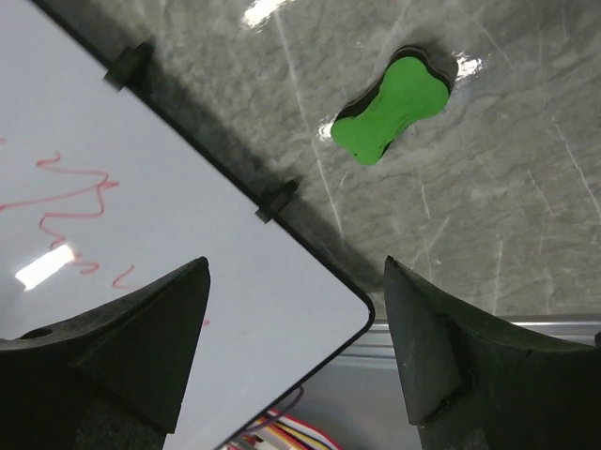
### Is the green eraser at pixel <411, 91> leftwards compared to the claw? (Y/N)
N

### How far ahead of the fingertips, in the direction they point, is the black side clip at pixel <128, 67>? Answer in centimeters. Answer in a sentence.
The forward offset of the black side clip at pixel <128, 67> from the gripper's fingertips along the tool axis is 17.0 cm.

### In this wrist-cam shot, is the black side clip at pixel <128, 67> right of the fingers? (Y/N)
N

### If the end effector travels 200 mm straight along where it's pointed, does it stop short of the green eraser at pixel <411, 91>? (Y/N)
N

